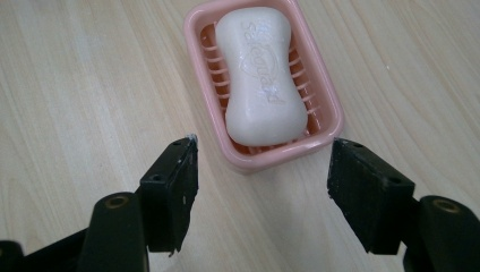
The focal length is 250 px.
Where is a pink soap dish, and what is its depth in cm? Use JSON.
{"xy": [250, 159], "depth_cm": 15.4}
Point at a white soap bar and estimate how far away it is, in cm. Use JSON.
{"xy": [265, 116], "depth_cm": 14.5}
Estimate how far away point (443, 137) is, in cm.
19.6
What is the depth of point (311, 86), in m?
0.176
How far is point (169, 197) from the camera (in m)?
0.068
